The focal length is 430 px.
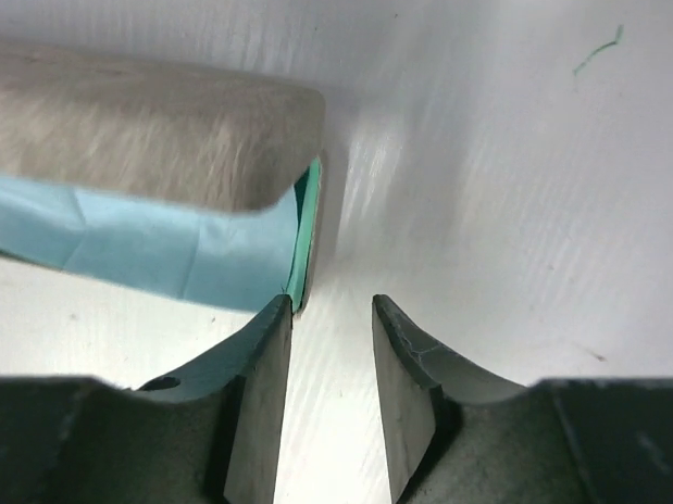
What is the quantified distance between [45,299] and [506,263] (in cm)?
20.2

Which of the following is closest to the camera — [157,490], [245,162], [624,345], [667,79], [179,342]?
[157,490]

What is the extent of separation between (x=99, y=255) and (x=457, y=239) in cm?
14.0

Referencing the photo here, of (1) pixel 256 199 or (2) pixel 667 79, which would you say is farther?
(2) pixel 667 79

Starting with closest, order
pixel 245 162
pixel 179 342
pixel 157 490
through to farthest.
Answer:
pixel 157 490 → pixel 245 162 → pixel 179 342

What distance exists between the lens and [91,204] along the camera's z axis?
0.549 ft

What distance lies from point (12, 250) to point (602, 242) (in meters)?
0.227

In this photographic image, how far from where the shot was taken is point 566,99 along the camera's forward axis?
5.26 inches

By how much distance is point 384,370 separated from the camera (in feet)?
0.362

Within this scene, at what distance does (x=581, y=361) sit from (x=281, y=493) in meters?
0.161

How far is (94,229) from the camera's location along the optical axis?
17.0 centimetres

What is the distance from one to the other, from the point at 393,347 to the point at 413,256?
0.069 meters

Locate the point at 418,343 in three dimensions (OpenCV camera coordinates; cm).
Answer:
(1.9, 2.1, 9.8)

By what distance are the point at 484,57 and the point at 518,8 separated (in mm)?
16

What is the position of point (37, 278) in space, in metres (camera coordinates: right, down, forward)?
(-0.136, 0.012, 0.191)

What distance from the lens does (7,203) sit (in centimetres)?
17.1

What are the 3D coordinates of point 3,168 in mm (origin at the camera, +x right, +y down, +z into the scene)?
(-61, -15, 77)

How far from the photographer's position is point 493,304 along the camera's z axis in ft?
0.536

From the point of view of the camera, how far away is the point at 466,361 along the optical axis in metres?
0.089

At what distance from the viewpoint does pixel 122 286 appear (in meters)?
0.169

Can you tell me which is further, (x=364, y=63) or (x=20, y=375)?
(x=20, y=375)

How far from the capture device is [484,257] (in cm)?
15.7
